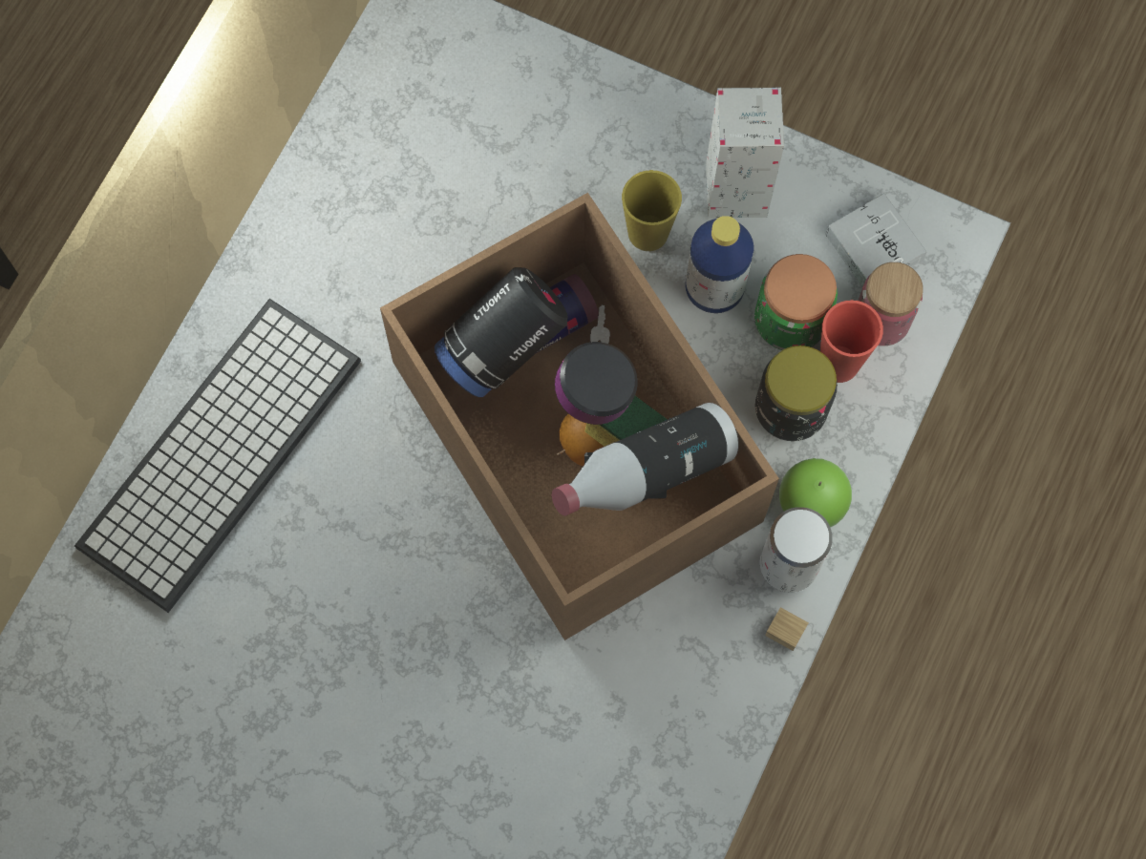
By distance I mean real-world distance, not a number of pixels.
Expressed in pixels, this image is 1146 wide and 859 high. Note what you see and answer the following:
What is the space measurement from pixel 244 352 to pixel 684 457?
21.62 inches

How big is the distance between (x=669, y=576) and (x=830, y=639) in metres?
0.96

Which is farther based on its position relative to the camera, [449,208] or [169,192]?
[449,208]

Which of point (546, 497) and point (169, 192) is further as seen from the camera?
point (546, 497)

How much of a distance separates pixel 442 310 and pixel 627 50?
4.377 ft

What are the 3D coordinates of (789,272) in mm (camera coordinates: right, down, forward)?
(240, -174, 2208)

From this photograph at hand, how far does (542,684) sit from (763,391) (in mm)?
401

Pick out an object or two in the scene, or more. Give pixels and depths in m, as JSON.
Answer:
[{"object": "keyboard", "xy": [218, 454], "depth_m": 2.227}, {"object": "jar", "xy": [795, 393], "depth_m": 2.163}]

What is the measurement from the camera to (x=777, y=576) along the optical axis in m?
2.15

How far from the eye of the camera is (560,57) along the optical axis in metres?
2.40

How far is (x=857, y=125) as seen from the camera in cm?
336.4

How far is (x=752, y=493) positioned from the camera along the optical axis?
205.7 centimetres

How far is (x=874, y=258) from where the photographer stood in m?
2.29

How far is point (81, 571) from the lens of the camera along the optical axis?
7.226ft

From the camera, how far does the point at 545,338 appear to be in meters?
2.15

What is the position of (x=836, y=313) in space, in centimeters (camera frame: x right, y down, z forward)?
(29.1, -12.8, 219.8)

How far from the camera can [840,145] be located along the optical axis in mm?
3353

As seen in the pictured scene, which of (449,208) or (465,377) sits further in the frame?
(449,208)
